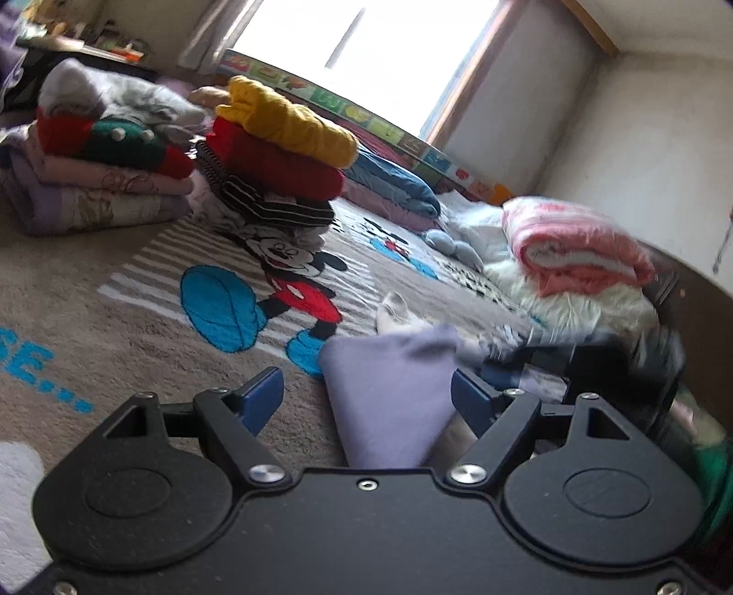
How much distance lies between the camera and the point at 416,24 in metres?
1.495

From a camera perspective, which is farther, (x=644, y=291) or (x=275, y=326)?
(x=644, y=291)

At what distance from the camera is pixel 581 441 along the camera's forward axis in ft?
0.210

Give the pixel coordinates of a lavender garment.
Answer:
[390,403]

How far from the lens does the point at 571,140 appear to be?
1788 millimetres

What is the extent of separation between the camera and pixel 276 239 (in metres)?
0.490

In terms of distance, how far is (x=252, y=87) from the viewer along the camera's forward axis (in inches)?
14.55

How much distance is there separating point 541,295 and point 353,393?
1.006m

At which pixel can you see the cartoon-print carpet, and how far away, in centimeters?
(138,321), 19.9 centimeters

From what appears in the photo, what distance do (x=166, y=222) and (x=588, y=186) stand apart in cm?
203.3

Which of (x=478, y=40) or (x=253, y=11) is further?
(x=478, y=40)

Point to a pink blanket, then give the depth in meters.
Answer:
(582, 243), 1.009 meters

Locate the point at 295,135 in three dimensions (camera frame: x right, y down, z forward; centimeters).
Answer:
(-9.4, -20.4, 40.1)

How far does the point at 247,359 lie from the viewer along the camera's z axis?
23.4 centimetres

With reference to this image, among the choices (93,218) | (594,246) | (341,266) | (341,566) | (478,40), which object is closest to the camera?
(341,566)

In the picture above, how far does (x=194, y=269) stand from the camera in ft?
0.970

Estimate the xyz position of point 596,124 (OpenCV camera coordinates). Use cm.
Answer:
(142.9, -106.2, 160.9)

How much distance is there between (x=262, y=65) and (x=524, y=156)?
162.2 cm

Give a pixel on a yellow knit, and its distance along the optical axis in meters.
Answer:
(289, 124), 0.386 meters

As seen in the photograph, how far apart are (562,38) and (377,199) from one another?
1.861 metres

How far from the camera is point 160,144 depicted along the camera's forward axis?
0.934ft
